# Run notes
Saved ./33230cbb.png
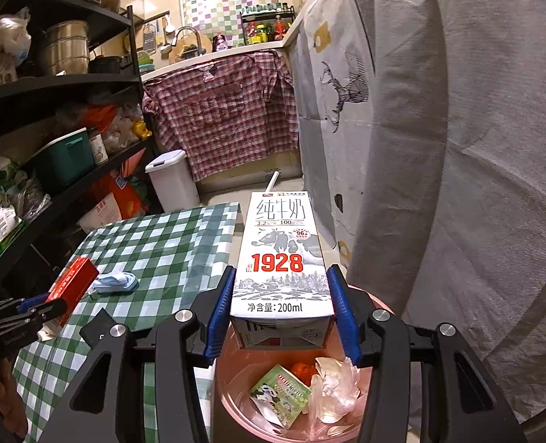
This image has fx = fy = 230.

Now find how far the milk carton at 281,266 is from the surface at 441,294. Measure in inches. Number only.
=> 10
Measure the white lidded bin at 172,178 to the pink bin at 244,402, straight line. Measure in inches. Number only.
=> 41
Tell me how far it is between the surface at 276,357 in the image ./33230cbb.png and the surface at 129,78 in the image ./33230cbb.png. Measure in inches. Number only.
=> 51
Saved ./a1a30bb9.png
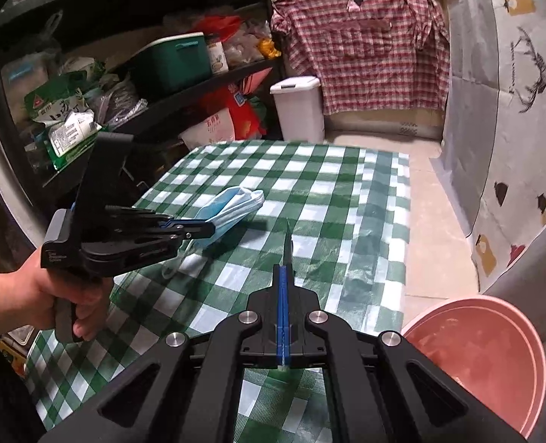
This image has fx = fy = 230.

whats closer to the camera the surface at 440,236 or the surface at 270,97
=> surface at 440,236
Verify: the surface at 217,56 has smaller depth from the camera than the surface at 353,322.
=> Nope
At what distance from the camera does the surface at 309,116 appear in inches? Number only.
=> 37
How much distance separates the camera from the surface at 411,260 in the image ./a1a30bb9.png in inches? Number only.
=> 22
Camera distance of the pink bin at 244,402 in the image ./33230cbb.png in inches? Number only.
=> 11
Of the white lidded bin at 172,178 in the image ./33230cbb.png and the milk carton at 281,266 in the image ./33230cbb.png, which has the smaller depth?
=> milk carton
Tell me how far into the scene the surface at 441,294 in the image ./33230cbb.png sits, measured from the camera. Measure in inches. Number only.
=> 9
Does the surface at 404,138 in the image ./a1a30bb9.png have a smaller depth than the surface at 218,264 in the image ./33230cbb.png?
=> Nope
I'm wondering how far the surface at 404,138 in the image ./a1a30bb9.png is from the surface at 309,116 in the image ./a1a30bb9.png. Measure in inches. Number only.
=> 22
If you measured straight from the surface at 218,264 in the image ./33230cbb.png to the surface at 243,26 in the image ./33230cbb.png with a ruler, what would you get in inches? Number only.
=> 70
